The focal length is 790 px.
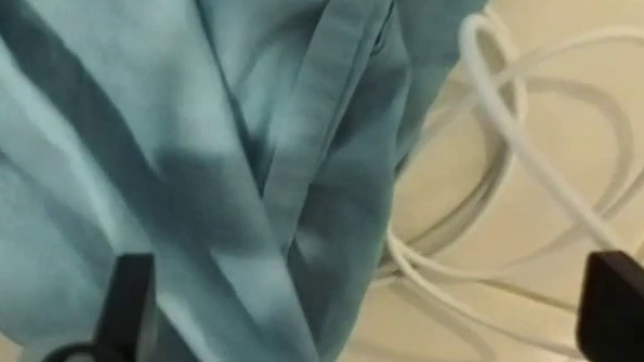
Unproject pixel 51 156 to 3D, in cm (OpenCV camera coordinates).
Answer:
(-8.1, -0.7, 22.9)

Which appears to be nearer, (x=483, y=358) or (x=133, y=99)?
(x=133, y=99)

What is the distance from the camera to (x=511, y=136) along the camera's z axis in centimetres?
26.8

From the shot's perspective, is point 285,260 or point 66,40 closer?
point 66,40

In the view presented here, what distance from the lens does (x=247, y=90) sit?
232 millimetres

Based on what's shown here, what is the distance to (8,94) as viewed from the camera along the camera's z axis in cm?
22.1

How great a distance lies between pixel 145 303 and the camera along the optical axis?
0.13m

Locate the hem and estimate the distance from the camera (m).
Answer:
[333, 71], 0.229 m

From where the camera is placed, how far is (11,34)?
22.4 centimetres

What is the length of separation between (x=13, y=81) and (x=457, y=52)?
131 mm

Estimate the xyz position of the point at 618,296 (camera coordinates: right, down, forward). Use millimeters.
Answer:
(53, 21, 152)

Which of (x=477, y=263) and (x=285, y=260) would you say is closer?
(x=285, y=260)

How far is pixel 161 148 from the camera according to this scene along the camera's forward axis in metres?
0.24

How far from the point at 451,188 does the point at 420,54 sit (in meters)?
0.06

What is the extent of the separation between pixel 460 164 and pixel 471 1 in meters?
0.06

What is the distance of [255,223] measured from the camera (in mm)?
245

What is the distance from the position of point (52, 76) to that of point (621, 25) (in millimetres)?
172

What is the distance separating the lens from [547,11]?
0.25 m
